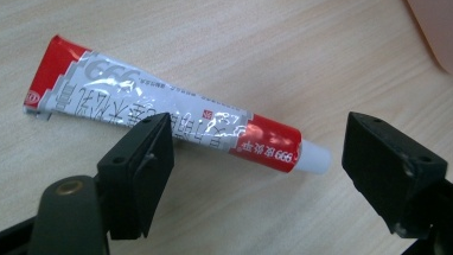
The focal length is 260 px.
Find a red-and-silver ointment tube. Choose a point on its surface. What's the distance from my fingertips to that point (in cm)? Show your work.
Where the fingertips would meet: at (255, 129), depth ≈ 11.4 cm
Red-and-silver ointment tube: at (89, 85), depth ≈ 10.4 cm
Ahead = object depth - fingertip depth = 10.4 - 11.4 = -1.0 cm
Right of the fingertips ≈ -6.8 cm
Down from the fingertips ≈ -1.8 cm
Straight-line distance = √(ahead² + right² + down²) = √((-1.0)² + (-6.8)² + (-1.8)²) = 7.1 cm
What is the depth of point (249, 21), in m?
0.134
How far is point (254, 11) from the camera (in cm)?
13.5
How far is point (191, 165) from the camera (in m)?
0.122
